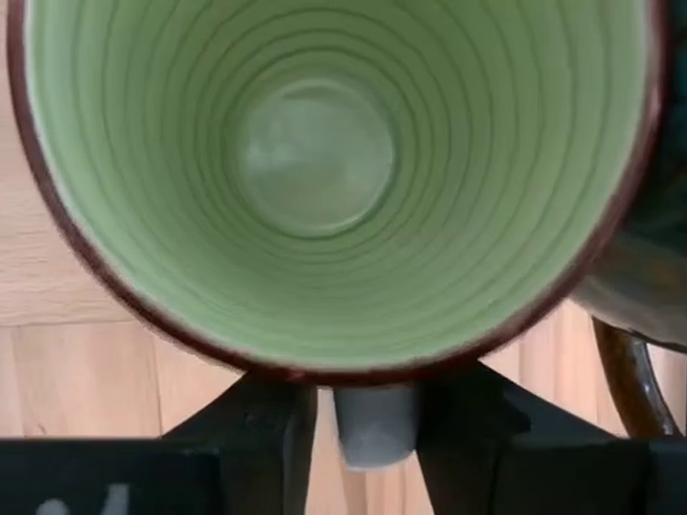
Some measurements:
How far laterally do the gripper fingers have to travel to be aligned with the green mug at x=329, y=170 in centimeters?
left 0.7 cm
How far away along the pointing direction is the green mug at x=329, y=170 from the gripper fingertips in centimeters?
2.7 cm
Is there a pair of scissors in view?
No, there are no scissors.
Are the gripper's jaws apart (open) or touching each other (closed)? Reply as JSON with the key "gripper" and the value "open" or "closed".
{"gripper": "open"}
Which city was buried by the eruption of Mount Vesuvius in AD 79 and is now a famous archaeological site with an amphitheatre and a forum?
Pompeii
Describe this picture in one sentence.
A round vessel with a ringed, light green inside and a brown rim is seen from above, with black gripper jaws below it, a wooden surface underneath and part of a darker vessel on the right.
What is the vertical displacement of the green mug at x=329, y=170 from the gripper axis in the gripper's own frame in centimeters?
up 3.5 cm
